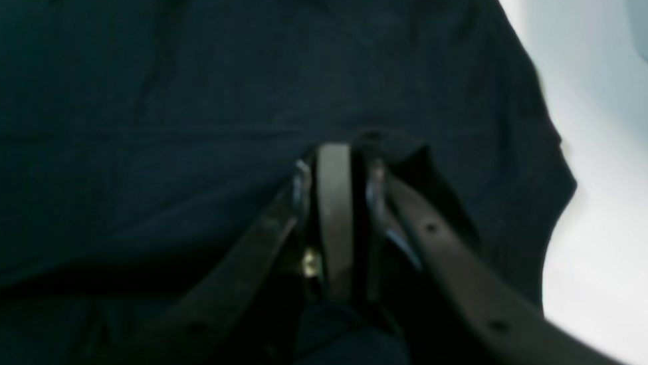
<question>distance camera point [181, 170]
In inches, please.</question>
<answer>8.8</answer>
<question>distance camera point [621, 223]
In inches, please.</question>
<answer>7.2</answer>
<question>distance camera point [451, 116]
In inches, please.</question>
<answer>8.5</answer>
<question>distance camera point [303, 93]
In inches, please.</question>
<answer>9.3</answer>
<question>distance camera point [134, 256]
In inches, please.</question>
<answer>7.6</answer>
<question>distance camera point [394, 76]
In inches, please.</question>
<answer>9.1</answer>
